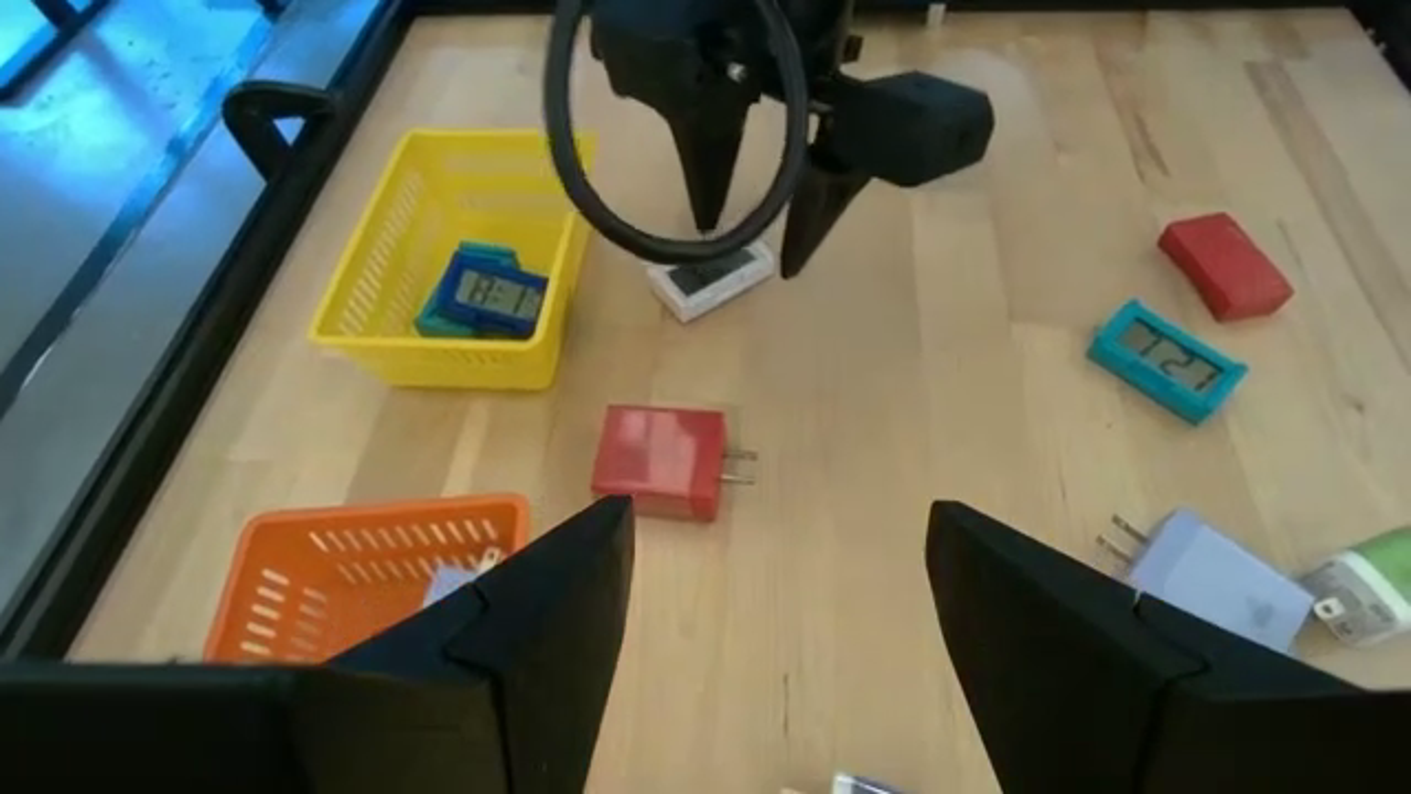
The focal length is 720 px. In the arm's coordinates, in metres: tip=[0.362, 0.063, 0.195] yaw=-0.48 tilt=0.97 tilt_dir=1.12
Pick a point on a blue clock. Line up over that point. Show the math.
Blue clock: pixel (488, 292)
Where the gripper would land: (765, 759)
Offset right in the image ~ -0.140 m
Offset up in the image ~ 0.223 m
Image right, in the arm's axes = (cos(yaw), sin(yaw)) = (cos(-0.48), sin(-0.48)) = (0.887, -0.462)
Image up, in the arm's axes = (-sin(yaw), cos(yaw)) = (0.462, 0.887)
Move = offset right * image right + offset up * image up = -0.140 * (0.887, -0.462) + 0.223 * (0.462, 0.887) = (-0.021, 0.262) m
Target = tip + move = (0.362, 0.063) + (-0.021, 0.262) = (0.341, 0.325) m
Length of the move = sqrt((-0.021)**2 + 0.262**2) = 0.263 m
Lined up before moving (within 0.02 m)? 0.263 >= 0.02, so no
